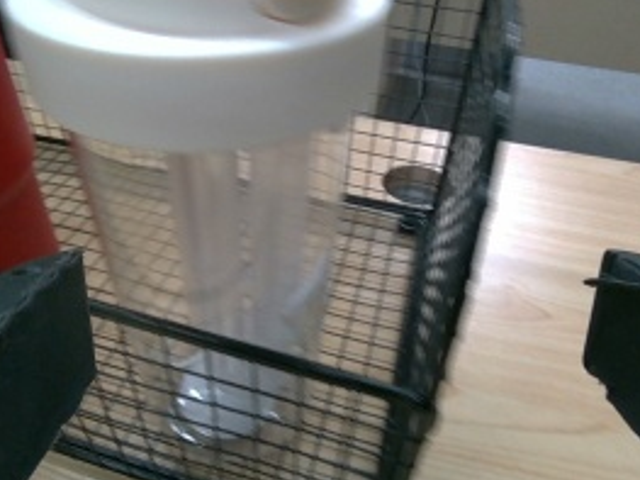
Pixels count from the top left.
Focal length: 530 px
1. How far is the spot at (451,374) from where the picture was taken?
25.6 centimetres.
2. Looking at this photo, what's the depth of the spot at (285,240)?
13.3 centimetres.
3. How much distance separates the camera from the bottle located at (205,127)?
9.9 centimetres.
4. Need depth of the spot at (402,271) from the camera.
30.3 centimetres.
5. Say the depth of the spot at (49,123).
41.6 centimetres.
